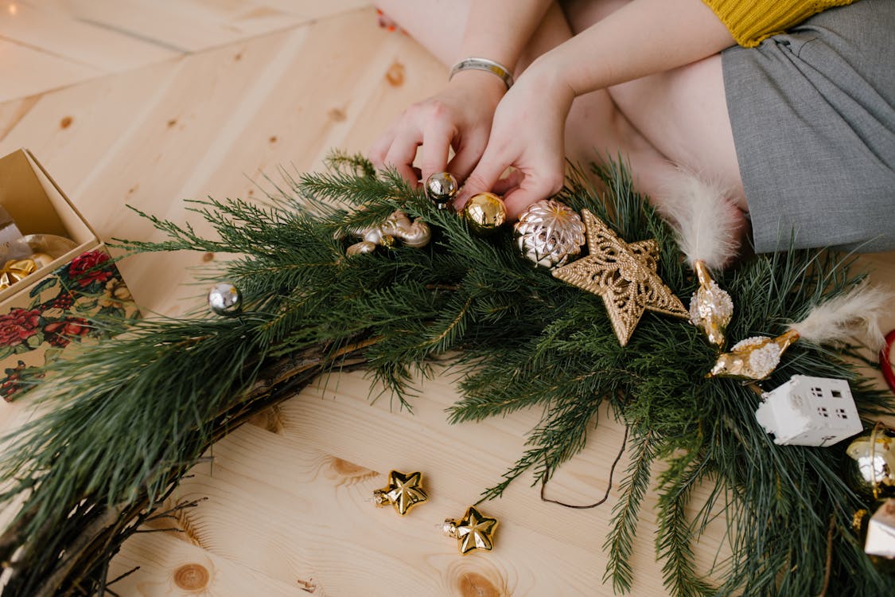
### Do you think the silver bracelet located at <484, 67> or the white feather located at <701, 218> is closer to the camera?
white feather

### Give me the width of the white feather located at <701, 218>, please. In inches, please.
2.2

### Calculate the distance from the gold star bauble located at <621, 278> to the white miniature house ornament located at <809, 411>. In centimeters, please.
17.6

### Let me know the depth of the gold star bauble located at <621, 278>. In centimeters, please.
66.5

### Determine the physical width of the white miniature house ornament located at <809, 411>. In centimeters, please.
5.3

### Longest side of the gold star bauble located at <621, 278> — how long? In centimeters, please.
12.2

